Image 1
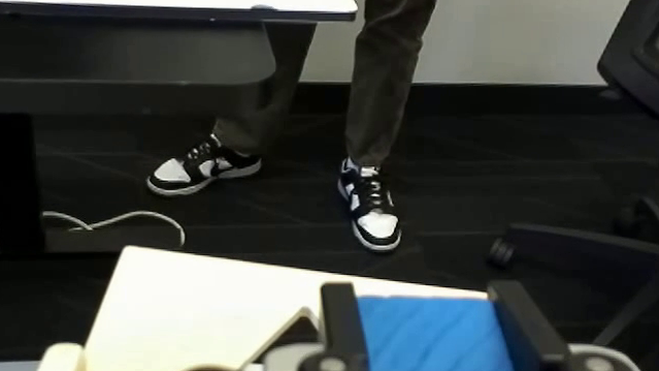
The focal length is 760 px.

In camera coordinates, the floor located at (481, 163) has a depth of 2.1 m.
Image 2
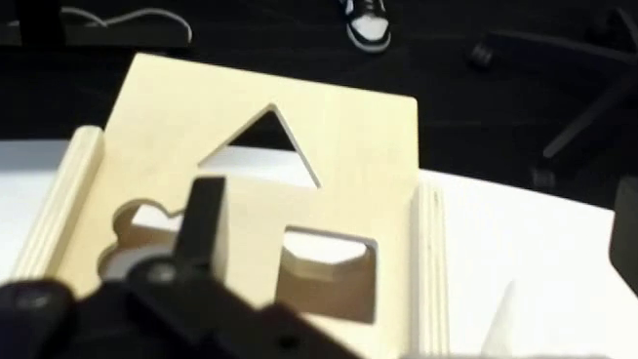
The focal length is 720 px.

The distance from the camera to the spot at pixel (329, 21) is 1.8 m.
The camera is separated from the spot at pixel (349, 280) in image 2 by 0.3 m.
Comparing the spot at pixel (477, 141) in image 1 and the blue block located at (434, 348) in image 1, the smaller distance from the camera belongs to the blue block located at (434, 348) in image 1.
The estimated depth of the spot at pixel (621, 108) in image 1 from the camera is 2.4 m.
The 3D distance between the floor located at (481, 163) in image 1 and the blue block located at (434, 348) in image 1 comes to 1.9 m.
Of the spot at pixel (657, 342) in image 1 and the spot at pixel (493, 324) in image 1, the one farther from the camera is the spot at pixel (657, 342) in image 1.
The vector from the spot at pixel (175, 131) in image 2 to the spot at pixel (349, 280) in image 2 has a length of 0.1 m.
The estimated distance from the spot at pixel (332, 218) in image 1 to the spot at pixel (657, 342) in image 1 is 0.7 m.
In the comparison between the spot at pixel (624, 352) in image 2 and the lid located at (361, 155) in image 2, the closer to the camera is the lid located at (361, 155) in image 2.
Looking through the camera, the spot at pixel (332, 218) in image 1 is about 1.7 m away.
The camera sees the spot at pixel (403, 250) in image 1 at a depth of 1.7 m.
